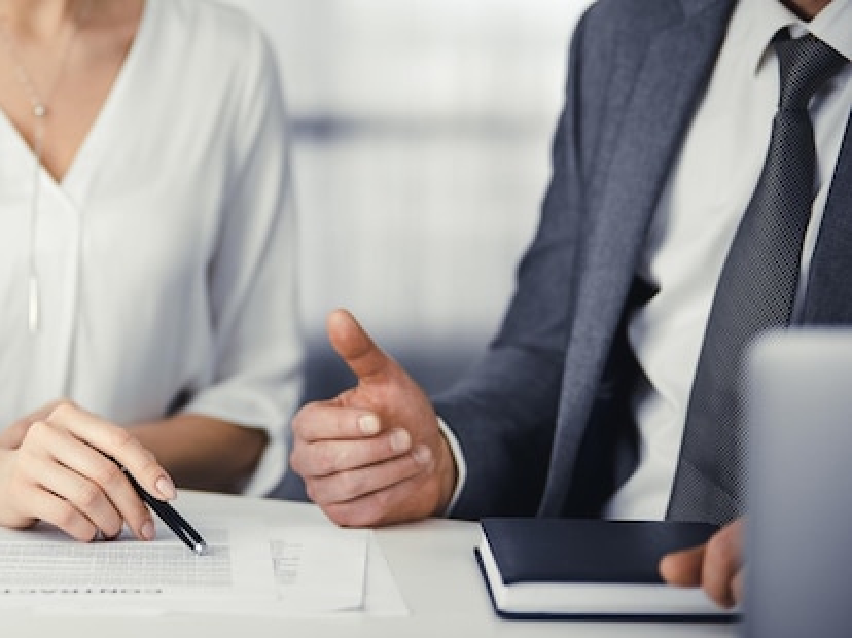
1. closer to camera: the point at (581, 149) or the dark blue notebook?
the dark blue notebook
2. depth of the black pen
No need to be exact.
approximately 4 ft
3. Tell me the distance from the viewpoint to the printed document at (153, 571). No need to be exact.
approximately 4 ft
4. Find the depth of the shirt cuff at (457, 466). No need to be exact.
approximately 5 ft
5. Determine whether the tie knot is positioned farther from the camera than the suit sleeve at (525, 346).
no
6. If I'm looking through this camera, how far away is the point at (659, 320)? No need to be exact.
approximately 5 ft
